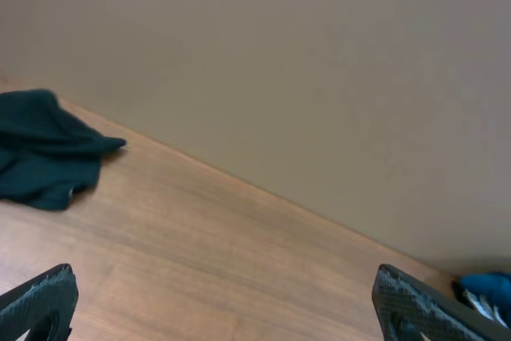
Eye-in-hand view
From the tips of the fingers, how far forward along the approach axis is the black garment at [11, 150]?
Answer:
29.3 cm.
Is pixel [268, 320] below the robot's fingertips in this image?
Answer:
Yes.
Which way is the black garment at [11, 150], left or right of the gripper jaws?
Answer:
Left.
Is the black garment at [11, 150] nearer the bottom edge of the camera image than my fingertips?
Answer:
No.
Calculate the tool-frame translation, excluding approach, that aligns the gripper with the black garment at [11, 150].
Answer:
Left by 27.9 cm and down by 7.6 cm.
